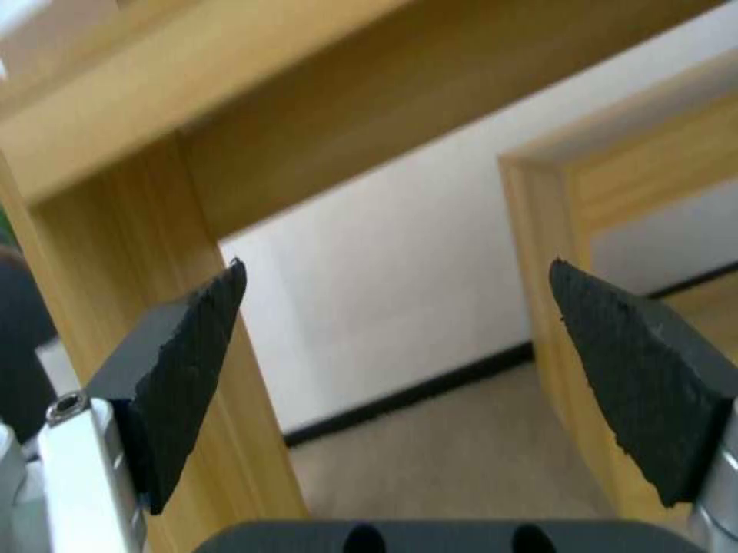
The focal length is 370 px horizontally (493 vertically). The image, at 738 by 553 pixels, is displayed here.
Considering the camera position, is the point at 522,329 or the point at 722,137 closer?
the point at 722,137

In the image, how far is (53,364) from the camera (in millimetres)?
1281

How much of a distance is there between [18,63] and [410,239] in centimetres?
80.7

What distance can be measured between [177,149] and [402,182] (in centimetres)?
54.5

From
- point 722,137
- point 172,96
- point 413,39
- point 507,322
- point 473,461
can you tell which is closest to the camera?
point 172,96

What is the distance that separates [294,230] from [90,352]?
63.8 centimetres

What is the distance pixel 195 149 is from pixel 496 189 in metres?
0.736

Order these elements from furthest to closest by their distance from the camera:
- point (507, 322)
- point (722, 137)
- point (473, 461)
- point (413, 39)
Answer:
point (507, 322)
point (473, 461)
point (413, 39)
point (722, 137)

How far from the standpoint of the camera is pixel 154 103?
0.386 m

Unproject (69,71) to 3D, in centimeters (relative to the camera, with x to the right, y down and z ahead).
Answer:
(-31.7, -16.3, 38.6)

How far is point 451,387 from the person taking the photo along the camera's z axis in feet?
3.583

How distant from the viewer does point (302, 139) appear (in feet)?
2.386

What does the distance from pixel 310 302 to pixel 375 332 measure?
0.201 metres

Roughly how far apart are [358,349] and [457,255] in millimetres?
353

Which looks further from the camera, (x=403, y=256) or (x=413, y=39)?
(x=403, y=256)

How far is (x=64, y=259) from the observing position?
1.442 ft

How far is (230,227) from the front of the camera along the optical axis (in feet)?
2.540

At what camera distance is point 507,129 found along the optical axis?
0.957 m

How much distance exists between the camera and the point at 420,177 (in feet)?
3.270

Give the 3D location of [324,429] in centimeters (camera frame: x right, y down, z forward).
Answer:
(-14.2, 36.1, 115.2)

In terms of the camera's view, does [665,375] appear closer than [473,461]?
Yes

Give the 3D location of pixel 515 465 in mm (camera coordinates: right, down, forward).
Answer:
(315, 308, 791)

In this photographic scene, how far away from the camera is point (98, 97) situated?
0.389 meters
